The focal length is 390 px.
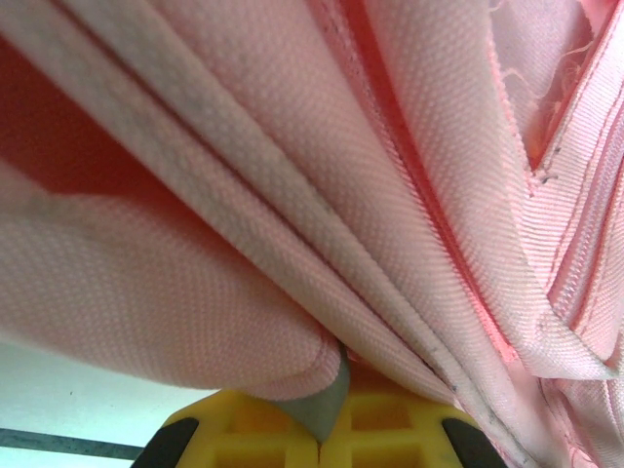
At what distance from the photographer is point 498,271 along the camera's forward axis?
77 millimetres

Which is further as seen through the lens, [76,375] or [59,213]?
[76,375]

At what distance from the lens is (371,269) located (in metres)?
0.062

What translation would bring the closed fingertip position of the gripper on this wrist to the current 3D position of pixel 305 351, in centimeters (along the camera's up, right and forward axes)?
(1.6, -0.2, -3.4)

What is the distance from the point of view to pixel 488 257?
2.93 inches

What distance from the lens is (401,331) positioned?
6.8cm

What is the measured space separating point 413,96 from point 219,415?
6.1 cm

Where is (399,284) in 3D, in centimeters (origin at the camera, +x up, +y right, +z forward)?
(-0.8, 1.5, 6.5)

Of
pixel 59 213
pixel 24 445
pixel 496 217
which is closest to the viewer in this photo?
pixel 59 213

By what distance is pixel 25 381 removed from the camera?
92mm

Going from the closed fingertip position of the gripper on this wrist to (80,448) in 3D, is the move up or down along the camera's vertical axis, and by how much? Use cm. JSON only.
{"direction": "down", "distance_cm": 2.3}

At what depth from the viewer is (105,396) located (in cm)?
10.6

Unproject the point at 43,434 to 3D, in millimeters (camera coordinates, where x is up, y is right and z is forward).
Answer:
(-50, -68, 97)

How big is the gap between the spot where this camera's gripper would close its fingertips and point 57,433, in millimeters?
69

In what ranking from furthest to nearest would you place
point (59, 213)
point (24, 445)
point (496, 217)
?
point (24, 445), point (496, 217), point (59, 213)

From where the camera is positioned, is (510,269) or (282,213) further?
(510,269)

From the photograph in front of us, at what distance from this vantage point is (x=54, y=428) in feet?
0.323

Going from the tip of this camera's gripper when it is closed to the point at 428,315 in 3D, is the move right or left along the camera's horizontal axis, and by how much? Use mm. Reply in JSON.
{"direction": "right", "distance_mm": 20}

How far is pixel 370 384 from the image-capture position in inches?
2.97

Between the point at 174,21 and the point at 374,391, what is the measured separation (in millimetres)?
67

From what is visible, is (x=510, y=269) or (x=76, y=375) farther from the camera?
(x=76, y=375)

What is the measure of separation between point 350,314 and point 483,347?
0.033 metres

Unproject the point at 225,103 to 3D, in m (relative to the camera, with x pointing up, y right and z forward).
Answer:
(0.016, -0.010, 0.045)

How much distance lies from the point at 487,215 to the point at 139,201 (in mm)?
59

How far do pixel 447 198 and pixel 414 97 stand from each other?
0.062 ft

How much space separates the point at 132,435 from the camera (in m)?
0.112
